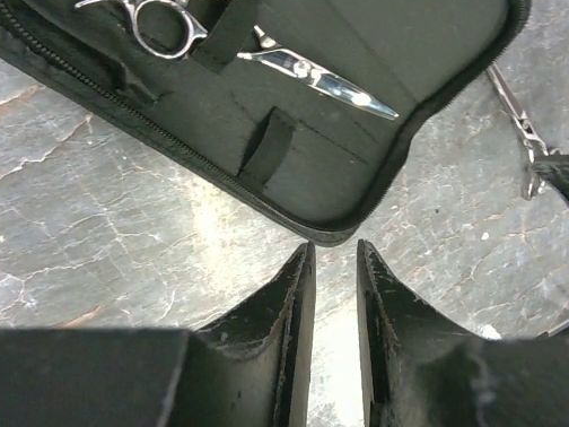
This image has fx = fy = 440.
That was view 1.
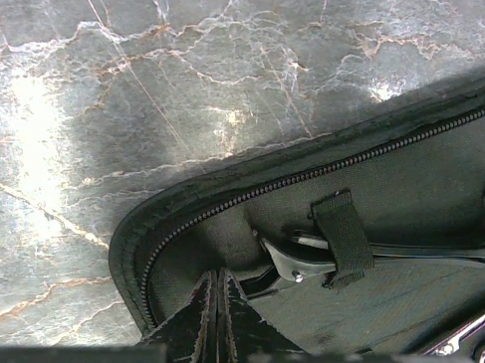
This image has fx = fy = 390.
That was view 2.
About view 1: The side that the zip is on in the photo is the left.
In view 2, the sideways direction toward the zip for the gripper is right.
